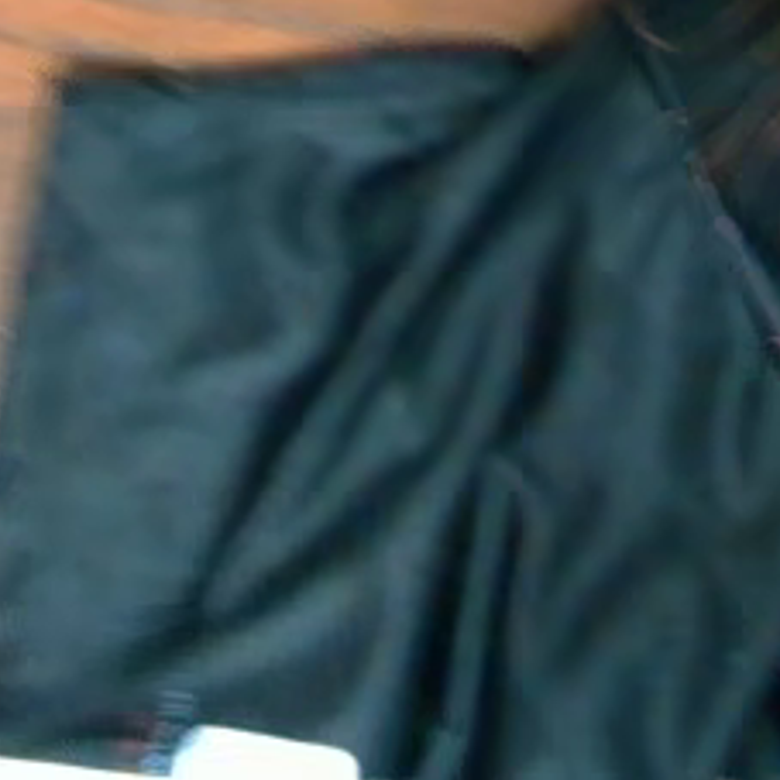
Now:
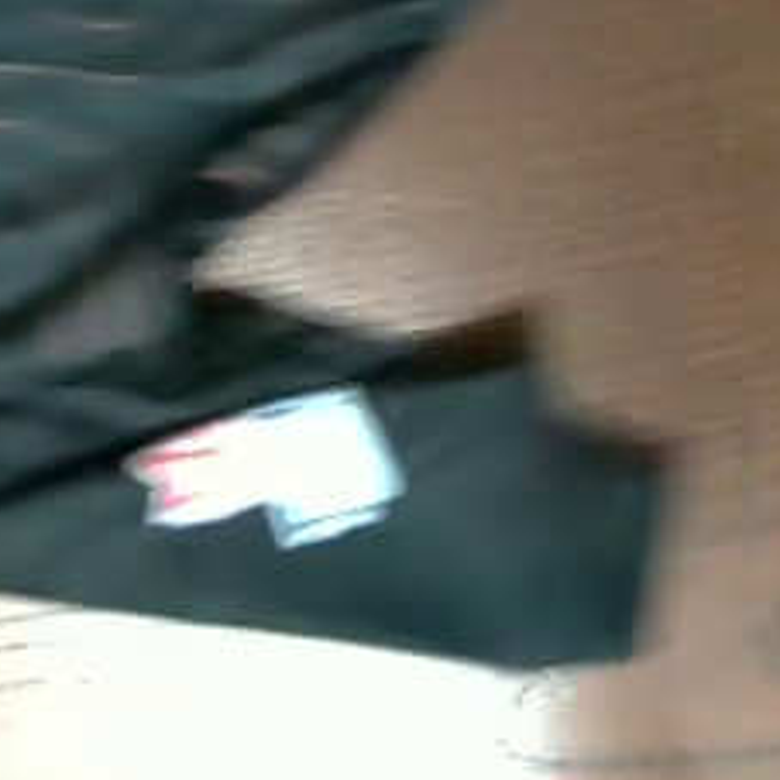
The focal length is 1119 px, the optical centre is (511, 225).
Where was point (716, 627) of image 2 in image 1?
out of view
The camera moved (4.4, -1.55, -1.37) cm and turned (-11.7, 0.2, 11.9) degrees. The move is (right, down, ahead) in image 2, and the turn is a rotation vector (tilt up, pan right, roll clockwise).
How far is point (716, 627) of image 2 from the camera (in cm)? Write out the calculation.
Same point in image 1: out of view, so can't triangulate
Estimated depth ≈ 31.1 cm
